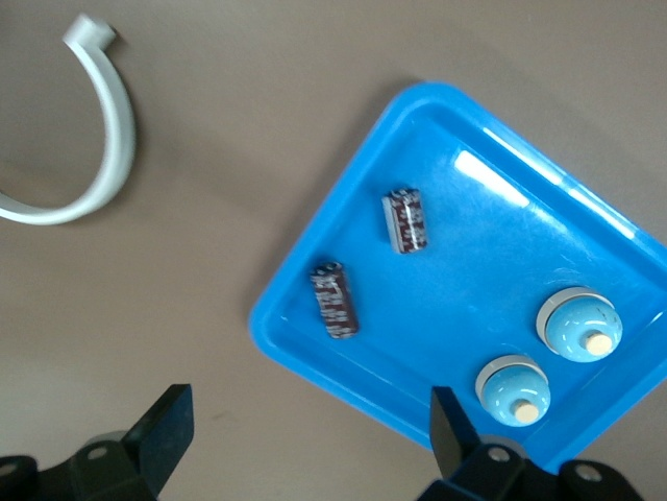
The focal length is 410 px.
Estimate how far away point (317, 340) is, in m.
0.38
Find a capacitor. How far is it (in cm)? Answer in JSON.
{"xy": [327, 277], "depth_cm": 32.9}
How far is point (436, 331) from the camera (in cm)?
37.3
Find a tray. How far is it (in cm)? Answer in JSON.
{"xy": [519, 232], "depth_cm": 34.0}
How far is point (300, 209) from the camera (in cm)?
34.1
